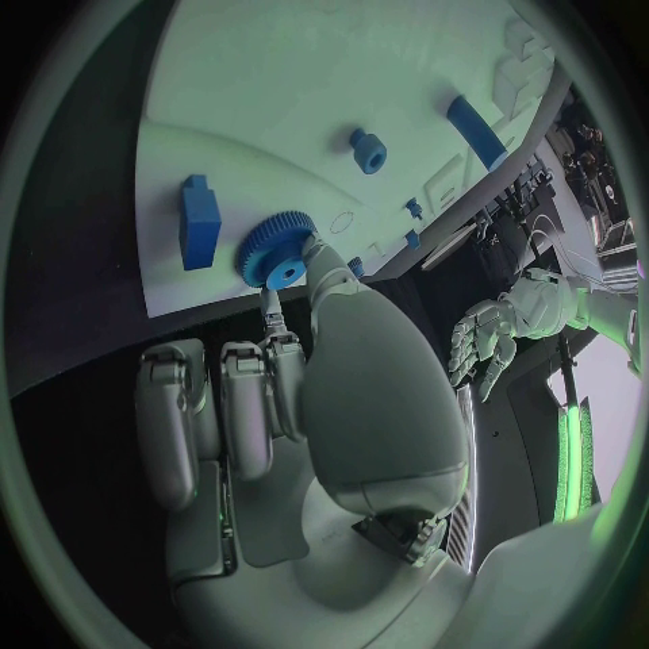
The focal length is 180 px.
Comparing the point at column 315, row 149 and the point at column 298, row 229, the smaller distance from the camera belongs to the point at column 315, row 149.
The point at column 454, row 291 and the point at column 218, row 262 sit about 2.758 metres from each other.
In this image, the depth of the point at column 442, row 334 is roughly 2.324 metres.
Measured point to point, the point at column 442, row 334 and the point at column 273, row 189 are 2.903 metres apart.
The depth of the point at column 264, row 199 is 0.088 metres.
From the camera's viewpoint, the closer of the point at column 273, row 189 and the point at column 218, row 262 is the point at column 273, row 189.
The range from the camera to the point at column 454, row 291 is 2.065 metres.
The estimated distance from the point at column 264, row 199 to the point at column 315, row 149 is 0.036 metres.
